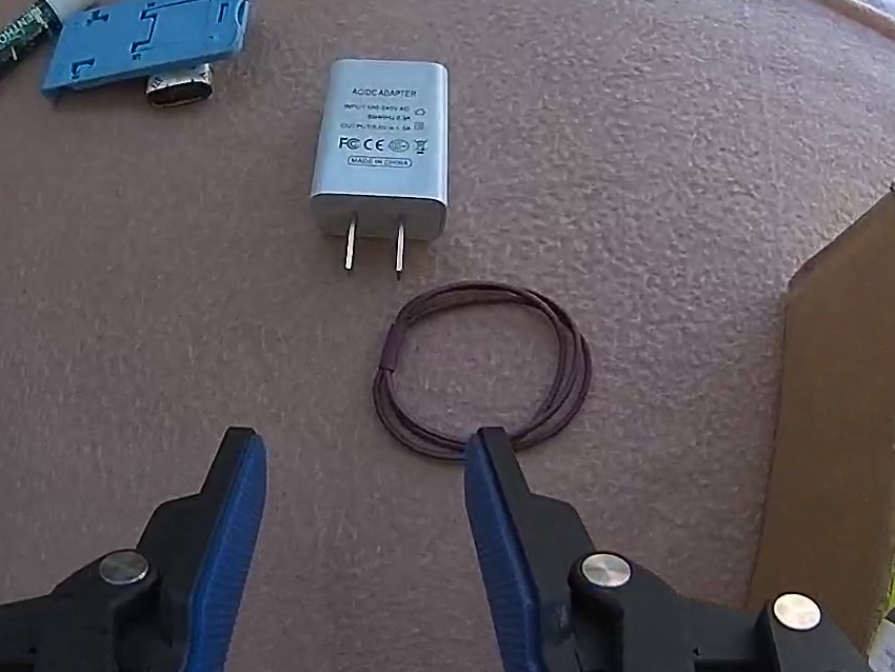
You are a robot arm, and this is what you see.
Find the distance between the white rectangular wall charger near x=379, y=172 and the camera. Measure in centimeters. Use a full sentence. The white rectangular wall charger near x=379, y=172 lies at roughly 17 cm from the camera.
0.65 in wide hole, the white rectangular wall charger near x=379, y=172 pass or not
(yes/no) no
